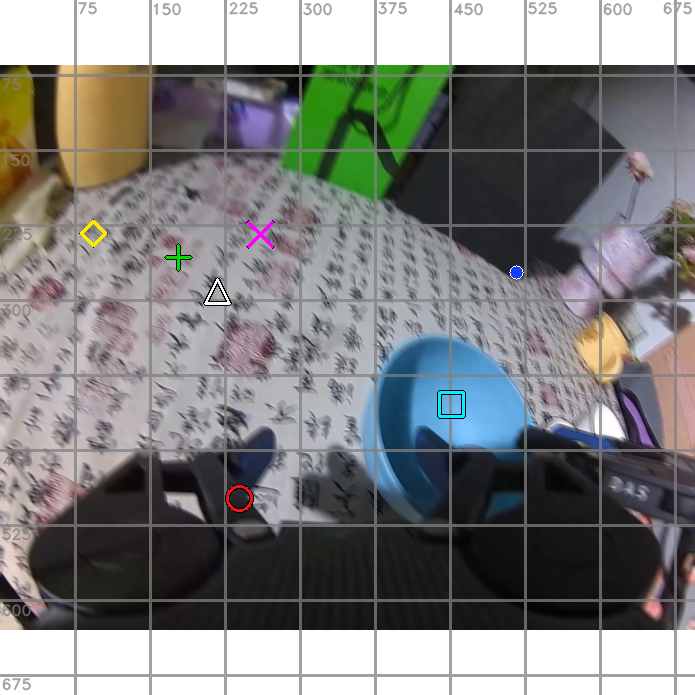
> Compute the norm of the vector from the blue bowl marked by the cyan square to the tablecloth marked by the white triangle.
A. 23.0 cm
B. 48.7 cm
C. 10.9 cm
A
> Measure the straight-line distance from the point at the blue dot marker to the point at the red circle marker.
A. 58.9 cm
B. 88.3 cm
A
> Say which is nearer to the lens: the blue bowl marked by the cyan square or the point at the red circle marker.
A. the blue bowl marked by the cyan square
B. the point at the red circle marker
B
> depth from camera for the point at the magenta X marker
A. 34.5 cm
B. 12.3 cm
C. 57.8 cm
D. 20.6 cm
A
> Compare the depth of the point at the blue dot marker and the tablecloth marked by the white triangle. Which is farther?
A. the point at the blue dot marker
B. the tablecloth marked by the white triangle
A
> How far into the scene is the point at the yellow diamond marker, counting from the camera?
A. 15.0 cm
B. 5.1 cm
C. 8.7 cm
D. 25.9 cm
D
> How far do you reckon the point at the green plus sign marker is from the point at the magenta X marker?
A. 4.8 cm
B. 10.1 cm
B
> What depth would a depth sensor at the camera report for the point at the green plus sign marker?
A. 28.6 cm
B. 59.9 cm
A
